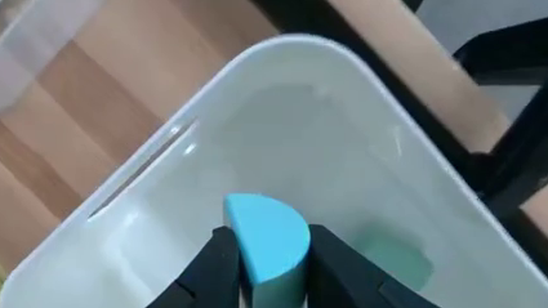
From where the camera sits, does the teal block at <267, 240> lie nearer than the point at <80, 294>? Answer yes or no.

Yes

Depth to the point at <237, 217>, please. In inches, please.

3.9 in

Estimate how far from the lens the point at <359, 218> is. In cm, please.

19.9 cm

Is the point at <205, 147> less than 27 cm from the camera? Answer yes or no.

Yes

